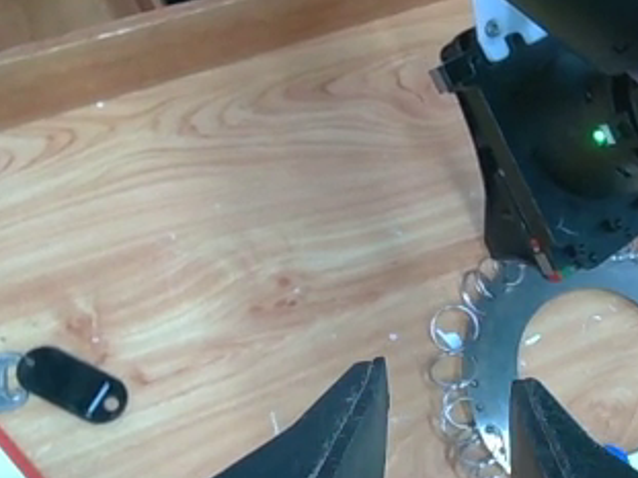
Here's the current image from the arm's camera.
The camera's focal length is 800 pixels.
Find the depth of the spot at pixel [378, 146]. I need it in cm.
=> The camera is 42.3 centimeters from the spot at pixel [378, 146].
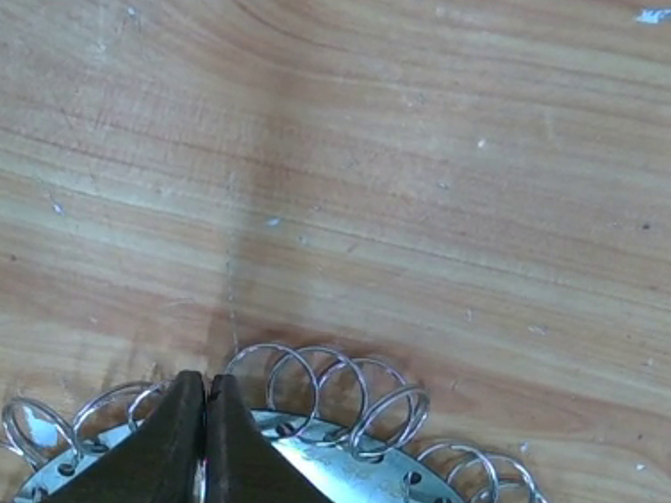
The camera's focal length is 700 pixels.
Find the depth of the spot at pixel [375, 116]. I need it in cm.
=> The camera is 14.0 centimeters from the spot at pixel [375, 116].
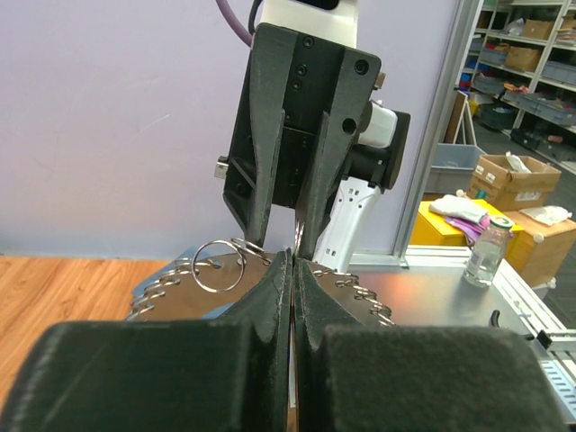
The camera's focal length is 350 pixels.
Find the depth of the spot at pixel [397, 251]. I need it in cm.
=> The camera is 91.0 centimeters from the spot at pixel [397, 251].
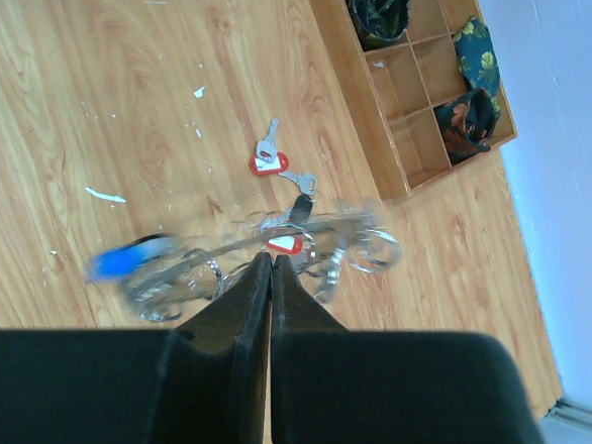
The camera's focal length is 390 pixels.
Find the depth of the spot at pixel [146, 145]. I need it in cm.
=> The camera is 36.2 centimeters from the spot at pixel [146, 145].
